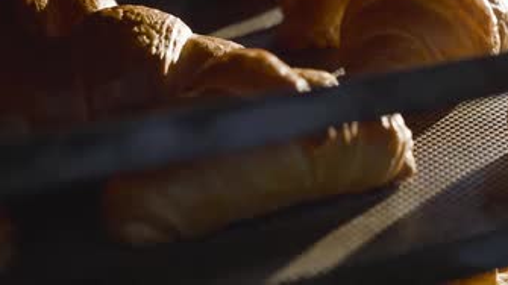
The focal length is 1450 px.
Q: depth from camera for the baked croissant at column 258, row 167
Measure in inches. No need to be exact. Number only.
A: 24
